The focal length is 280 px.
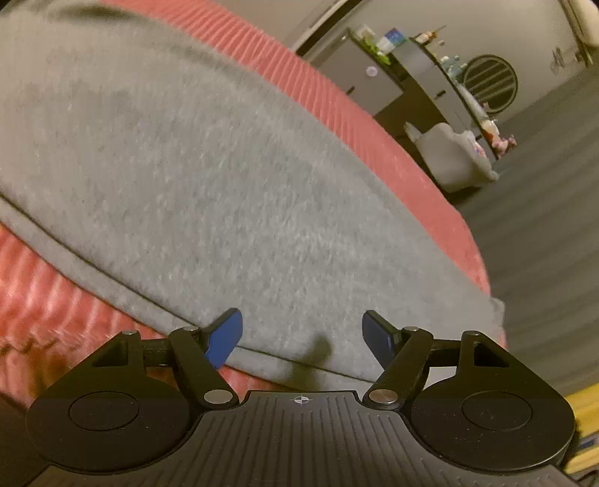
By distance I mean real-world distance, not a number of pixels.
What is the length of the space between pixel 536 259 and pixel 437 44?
1410mm

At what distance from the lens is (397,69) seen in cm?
129.4

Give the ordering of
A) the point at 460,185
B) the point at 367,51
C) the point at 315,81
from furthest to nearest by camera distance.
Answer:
the point at 460,185 → the point at 367,51 → the point at 315,81

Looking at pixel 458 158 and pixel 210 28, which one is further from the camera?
pixel 458 158

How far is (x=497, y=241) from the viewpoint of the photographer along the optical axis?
4.391 feet

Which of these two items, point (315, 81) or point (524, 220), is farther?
point (524, 220)

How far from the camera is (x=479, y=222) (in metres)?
1.484

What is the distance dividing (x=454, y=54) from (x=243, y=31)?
1686mm

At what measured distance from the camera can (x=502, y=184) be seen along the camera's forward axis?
1429mm

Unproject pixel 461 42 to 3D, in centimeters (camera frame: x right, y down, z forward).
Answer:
(102.9, -133.7, 120.4)

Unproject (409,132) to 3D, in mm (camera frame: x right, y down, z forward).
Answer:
(629, -683, 1438)

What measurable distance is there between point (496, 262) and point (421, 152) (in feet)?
2.471

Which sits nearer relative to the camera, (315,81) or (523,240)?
(315,81)

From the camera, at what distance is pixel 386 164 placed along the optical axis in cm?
47.9

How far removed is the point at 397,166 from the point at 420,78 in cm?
109.7

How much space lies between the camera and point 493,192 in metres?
1.467

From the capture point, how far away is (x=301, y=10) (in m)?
1.265

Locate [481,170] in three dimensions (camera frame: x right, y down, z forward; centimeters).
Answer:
(98.1, -43.6, 125.2)

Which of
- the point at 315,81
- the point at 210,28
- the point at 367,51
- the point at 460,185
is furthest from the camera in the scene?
the point at 460,185

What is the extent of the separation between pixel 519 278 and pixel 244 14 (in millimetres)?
2242

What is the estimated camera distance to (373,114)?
1396mm

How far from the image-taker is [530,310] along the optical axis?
104.4cm

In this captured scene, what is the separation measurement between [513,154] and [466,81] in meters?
0.592
